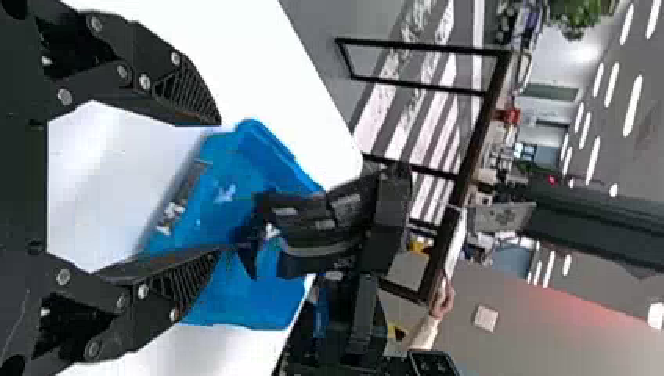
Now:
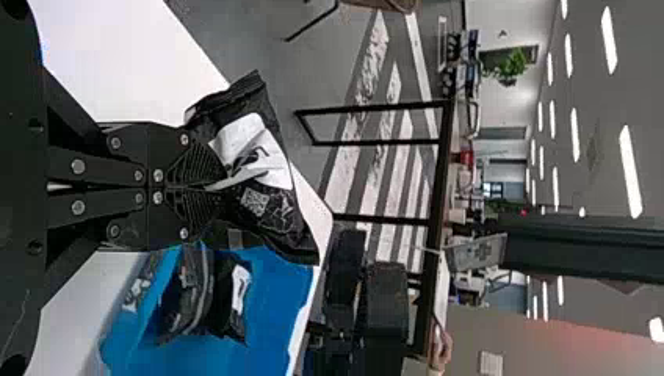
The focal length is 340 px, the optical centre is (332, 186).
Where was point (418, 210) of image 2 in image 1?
[443, 162]
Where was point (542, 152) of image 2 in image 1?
[589, 119]
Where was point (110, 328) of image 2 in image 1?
[144, 244]
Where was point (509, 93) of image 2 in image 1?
[571, 48]
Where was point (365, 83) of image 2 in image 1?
[415, 16]
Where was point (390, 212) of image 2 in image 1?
[415, 159]
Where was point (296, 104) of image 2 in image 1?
[339, 30]
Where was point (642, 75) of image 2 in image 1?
out of view
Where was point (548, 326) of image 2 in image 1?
[547, 294]
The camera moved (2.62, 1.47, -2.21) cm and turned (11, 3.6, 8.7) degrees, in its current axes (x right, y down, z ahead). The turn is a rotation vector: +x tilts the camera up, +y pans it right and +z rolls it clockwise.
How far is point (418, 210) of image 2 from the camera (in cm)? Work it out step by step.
In image 1: (443, 162)
Lens distortion: small
Corrected for the turn = (443, 162) rotated by (-11, -3.6, -8.7) degrees = (420, 212)
Parallax in x = 420 - 418 = 2 px, too small to triangulate
Estimated depth ~ 575.9 cm
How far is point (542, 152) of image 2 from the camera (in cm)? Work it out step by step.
In image 1: (589, 119)
Lens distortion: small
Corrected for the turn = (589, 119) rotated by (-11, -3.6, -8.7) degrees = (543, 153)
Parallax in x = 543 - 542 = 1 px, too small to triangulate
Estimated depth ~ 728.6 cm
